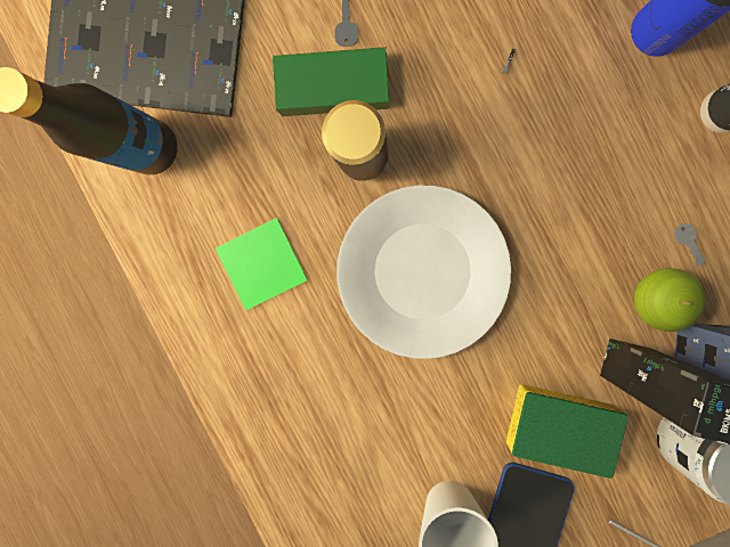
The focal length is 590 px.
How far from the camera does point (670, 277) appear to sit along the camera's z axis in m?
0.559

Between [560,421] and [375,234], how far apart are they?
0.263 metres

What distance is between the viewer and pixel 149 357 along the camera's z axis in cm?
133.0

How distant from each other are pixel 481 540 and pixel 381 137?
39.8 cm

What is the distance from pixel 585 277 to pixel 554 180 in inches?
4.17

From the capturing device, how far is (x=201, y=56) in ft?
2.012

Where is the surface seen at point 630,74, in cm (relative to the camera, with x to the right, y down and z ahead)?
(27.1, -20.4, 59.9)

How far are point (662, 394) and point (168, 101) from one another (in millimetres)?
546

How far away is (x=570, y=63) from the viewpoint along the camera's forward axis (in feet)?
1.974

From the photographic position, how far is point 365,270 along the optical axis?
616 mm

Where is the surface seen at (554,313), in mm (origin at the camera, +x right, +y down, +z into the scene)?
(199, 42, 615)

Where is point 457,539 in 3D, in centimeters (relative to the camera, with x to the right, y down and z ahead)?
(9.6, 27.4, 60.4)

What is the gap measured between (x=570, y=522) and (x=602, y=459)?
93mm

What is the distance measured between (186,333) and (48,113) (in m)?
0.279

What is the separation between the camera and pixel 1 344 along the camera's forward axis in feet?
4.427

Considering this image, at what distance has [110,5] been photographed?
616 mm

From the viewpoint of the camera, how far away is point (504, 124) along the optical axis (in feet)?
1.996

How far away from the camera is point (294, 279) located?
625 millimetres
